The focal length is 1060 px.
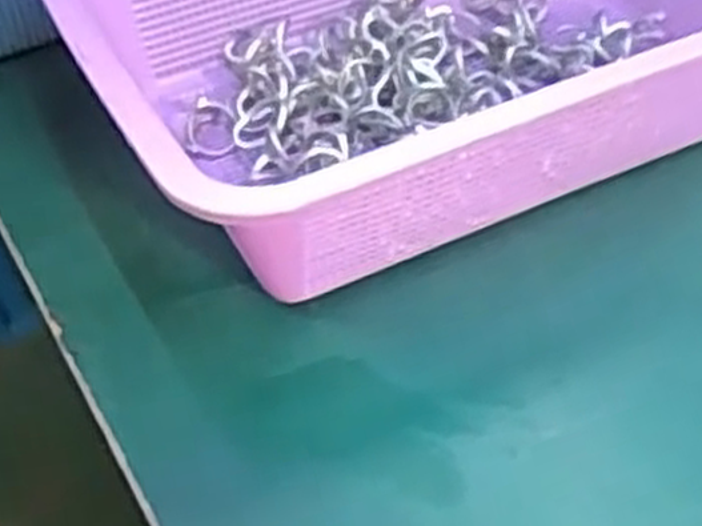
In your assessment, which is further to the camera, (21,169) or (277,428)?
(21,169)

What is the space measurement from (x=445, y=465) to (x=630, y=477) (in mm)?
64

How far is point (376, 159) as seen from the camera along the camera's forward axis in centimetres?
34.9

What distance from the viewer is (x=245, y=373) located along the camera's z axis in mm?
396

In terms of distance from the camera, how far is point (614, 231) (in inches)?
17.23

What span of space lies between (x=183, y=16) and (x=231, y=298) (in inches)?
6.27

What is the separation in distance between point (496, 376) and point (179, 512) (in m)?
0.12

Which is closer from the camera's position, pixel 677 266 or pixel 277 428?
pixel 277 428

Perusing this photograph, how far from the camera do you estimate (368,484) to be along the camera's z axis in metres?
0.36

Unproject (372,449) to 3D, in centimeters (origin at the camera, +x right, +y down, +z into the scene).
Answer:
(0.7, 6.5, 36.7)

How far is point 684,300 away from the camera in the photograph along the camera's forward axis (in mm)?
406

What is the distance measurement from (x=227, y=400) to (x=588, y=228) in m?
0.17

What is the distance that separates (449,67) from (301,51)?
0.08 meters

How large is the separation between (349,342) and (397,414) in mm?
39

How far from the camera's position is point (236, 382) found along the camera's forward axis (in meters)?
0.39

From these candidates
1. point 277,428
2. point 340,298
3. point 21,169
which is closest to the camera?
point 277,428

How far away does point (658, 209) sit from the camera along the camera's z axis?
44.4cm

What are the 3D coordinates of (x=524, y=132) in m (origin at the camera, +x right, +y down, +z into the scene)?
(0.061, -0.046, 0.369)

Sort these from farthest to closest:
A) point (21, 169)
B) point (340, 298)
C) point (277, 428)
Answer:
point (21, 169), point (340, 298), point (277, 428)

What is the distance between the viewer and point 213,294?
0.43 meters

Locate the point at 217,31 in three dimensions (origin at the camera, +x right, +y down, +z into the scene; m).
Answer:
(-0.063, -0.110, 0.521)

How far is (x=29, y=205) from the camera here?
1.528ft

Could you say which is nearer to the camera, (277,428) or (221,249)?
(277,428)
